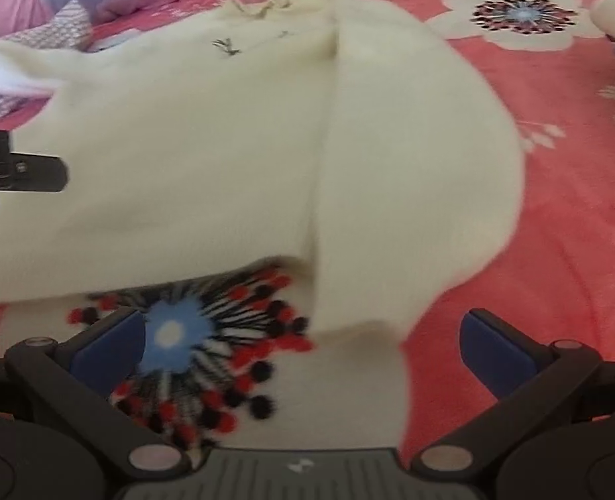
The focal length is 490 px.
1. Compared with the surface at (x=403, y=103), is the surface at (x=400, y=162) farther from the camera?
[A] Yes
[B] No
B
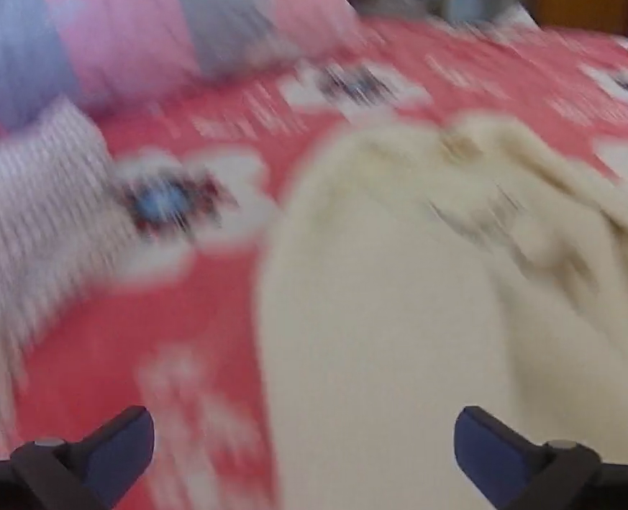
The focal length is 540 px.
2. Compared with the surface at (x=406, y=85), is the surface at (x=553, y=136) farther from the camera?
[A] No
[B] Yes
A
